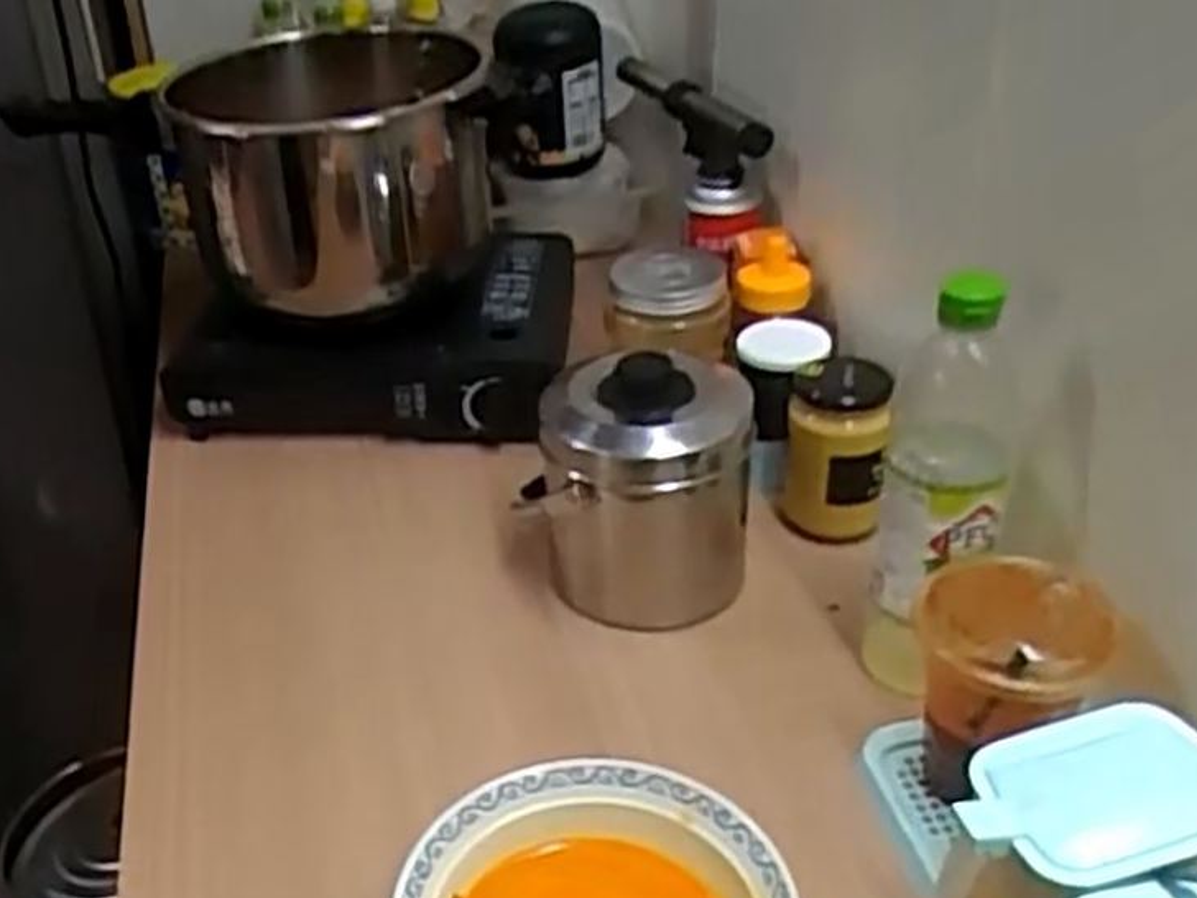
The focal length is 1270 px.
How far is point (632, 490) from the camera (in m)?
0.811
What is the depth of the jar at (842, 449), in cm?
91.9
